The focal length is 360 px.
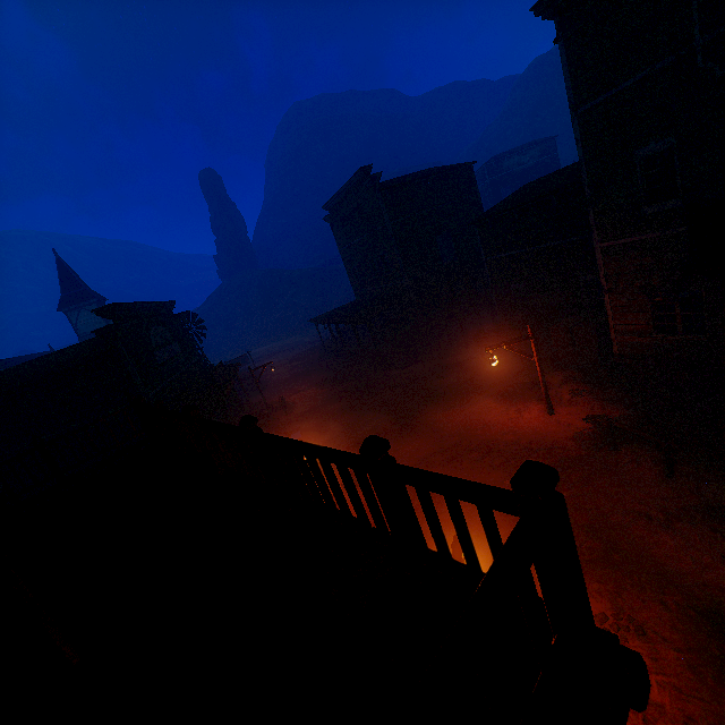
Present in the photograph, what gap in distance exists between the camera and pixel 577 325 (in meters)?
14.8

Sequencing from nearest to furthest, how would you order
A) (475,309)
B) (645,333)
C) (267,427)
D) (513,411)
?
(645,333), (513,411), (267,427), (475,309)

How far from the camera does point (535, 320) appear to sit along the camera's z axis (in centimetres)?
1844

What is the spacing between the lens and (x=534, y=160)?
2034 inches

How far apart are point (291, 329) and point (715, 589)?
207 feet

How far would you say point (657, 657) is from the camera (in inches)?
220

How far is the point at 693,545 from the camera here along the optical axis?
6961 mm

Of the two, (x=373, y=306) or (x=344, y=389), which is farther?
(x=373, y=306)

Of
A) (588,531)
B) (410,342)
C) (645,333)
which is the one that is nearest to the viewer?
(588,531)

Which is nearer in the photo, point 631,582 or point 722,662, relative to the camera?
point 722,662

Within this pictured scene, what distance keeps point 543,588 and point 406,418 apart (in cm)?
1499

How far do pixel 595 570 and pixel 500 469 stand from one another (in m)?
3.94

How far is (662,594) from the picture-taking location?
637 centimetres

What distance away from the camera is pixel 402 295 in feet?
83.7

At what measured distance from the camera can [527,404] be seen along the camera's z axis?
13.9m

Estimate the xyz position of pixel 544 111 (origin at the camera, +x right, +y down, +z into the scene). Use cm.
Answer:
(3793, -5235, 7562)

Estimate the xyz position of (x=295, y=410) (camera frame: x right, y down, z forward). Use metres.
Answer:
(-4.31, 3.08, 23.17)

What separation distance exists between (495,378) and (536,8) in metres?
12.9

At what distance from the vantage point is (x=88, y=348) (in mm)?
14836

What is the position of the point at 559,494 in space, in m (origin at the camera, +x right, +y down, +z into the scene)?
(0.83, 0.56, 1.54)

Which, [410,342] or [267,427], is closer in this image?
[267,427]

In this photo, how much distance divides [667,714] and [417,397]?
1388cm

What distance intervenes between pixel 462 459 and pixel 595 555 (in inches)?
195
